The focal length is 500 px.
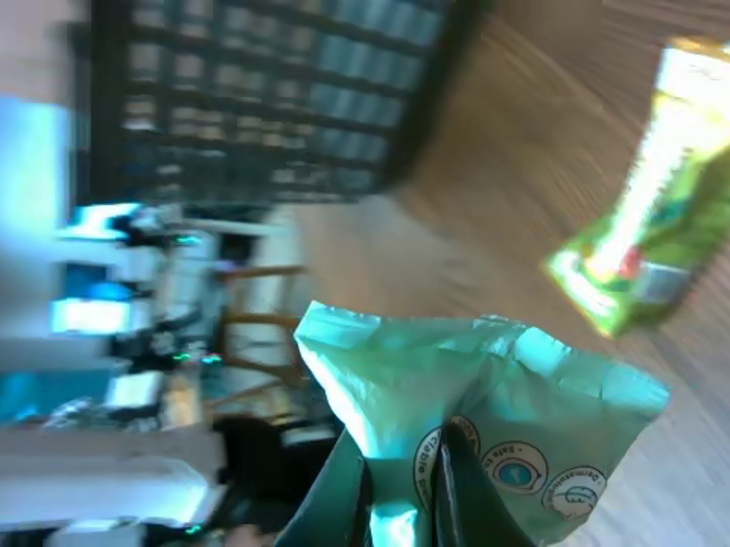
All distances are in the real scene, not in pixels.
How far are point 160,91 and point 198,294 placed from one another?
2.436 m

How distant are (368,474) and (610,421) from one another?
53mm

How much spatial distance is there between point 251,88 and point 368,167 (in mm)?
133

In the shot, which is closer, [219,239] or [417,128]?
[417,128]

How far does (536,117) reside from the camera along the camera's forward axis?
333 mm

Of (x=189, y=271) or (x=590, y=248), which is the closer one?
(x=590, y=248)

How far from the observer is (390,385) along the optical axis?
89 millimetres

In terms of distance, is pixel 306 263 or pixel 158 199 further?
pixel 306 263

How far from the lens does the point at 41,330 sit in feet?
11.563

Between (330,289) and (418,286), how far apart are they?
21.4cm

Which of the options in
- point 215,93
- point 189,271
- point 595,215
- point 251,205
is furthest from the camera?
point 189,271

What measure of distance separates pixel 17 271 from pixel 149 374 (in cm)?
210.5

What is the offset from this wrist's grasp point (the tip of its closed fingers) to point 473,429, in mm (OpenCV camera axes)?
(14, -3, 2)

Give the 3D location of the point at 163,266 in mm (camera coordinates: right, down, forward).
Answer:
(-1099, -39, 2794)

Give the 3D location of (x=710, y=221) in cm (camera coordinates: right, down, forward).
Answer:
(15.5, -2.4, 20.8)

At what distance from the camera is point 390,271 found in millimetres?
511

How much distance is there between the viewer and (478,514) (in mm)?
60

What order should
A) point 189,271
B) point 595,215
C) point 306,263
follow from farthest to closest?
point 189,271 > point 306,263 > point 595,215

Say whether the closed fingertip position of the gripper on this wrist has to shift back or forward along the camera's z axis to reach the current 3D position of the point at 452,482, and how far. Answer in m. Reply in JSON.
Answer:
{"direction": "back", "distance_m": 0.026}

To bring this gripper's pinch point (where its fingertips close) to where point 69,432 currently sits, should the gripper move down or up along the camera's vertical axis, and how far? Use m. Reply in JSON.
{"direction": "down", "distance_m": 0.081}

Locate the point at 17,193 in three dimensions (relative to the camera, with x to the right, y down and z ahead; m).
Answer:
(-2.215, -0.513, 3.310)

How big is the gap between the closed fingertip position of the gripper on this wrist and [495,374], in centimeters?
2.4

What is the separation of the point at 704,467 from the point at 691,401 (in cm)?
3.0

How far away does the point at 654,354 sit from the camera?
9.60 inches

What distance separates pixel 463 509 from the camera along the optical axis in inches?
2.44

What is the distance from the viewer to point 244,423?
0.432m

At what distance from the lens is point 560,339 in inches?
11.88
